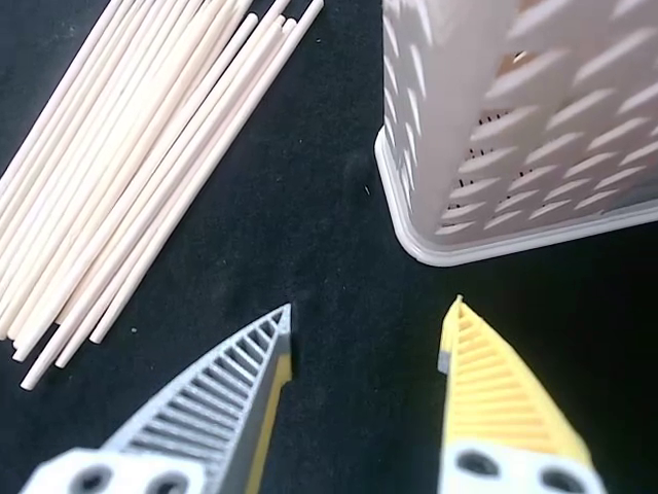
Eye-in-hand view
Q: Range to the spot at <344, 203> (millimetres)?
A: Somewhere near 201 mm.
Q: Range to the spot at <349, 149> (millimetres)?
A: Somewhere near 209 mm.
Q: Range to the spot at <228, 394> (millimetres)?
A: Somewhere near 95 mm.
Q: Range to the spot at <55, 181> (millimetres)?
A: Somewhere near 222 mm.
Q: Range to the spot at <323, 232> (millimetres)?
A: Somewhere near 198 mm.
